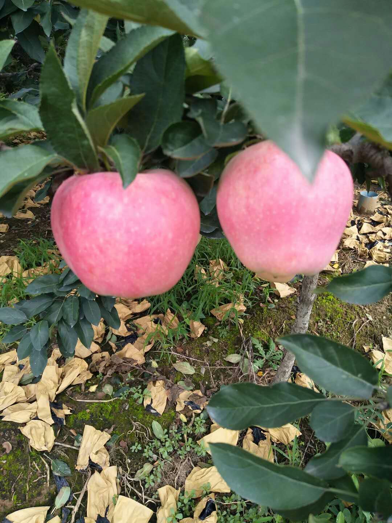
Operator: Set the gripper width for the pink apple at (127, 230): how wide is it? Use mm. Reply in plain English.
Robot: The real width of the pink apple at (127, 230) is roughly 87 mm.
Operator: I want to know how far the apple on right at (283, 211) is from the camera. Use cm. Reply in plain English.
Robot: The apple on right at (283, 211) is at a depth of 30.3 cm.
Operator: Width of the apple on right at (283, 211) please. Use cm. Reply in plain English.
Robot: To fit around the apple on right at (283, 211), the fingers should spread 7.9 cm.
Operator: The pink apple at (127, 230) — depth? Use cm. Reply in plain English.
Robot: The distance from the camera to the pink apple at (127, 230) is 30.0 cm.
